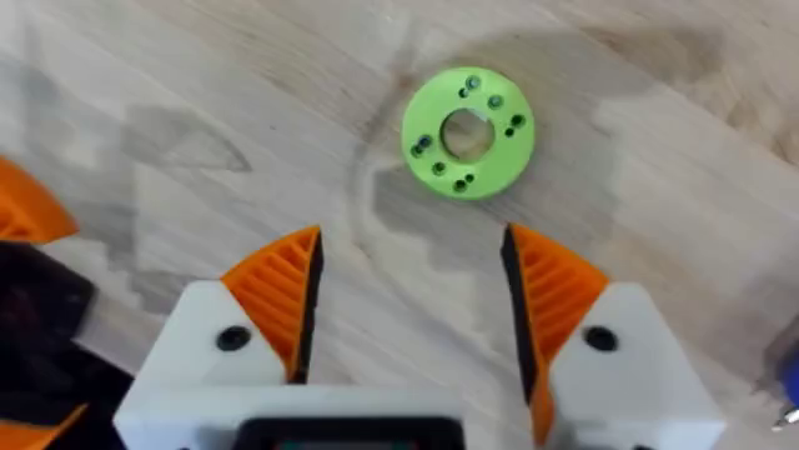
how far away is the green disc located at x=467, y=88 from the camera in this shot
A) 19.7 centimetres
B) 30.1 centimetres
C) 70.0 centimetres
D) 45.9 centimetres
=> B) 30.1 centimetres
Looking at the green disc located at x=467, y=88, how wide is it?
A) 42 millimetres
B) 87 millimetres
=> B) 87 millimetres
